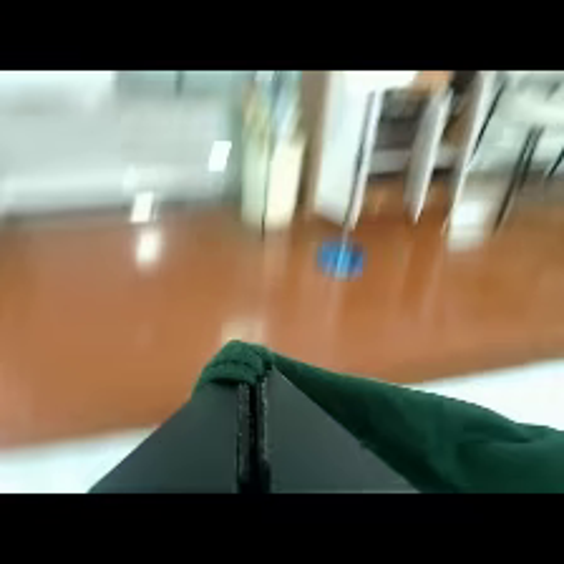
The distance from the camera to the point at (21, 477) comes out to 80.5 cm.
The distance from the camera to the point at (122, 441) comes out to 87.4 cm.
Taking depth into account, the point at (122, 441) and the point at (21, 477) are 14.0 cm apart.
